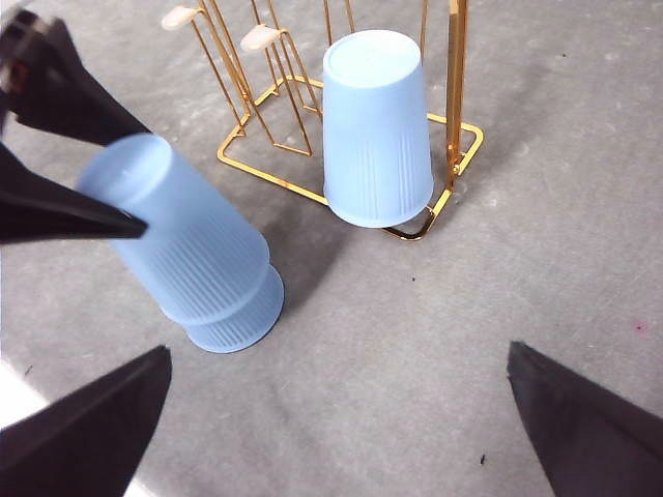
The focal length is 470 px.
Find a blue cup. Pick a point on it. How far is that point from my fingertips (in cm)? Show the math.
Where the fingertips would meet: at (343, 359), depth ≈ 12.3 cm
Blue cup: at (201, 259), depth ≈ 27.3 cm
Ahead = object depth - fingertip depth = 27.3 - 12.3 = 15.0 cm
Right of the fingertips ≈ -8.2 cm
Down from the fingertips ≈ -2.2 cm
Total distance = sqrt(ahead^2 + right^2 + down^2) = sqrt(15.0^2 + (-8.2)^2 + (-2.2)^2) = 17.2 cm
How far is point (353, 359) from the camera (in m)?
0.33
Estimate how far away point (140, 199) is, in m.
0.23
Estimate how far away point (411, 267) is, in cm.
35.5
